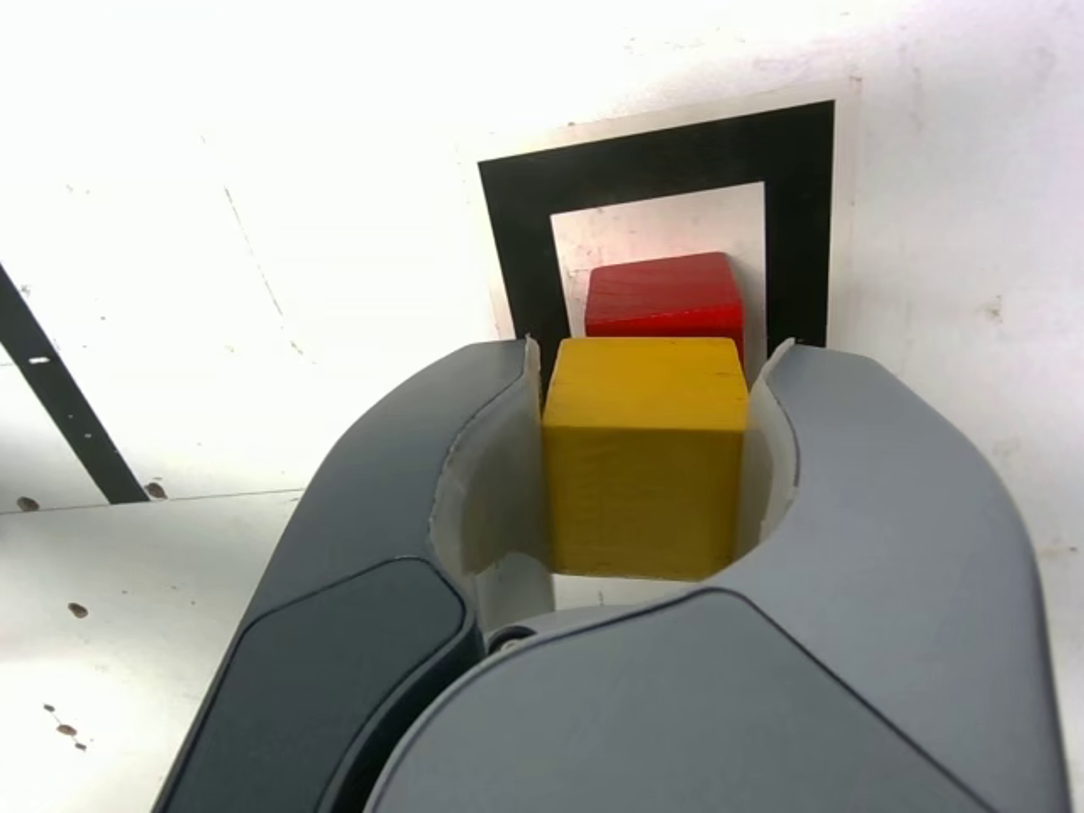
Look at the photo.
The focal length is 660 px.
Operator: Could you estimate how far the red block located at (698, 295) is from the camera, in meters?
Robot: Its depth is about 0.167 m.
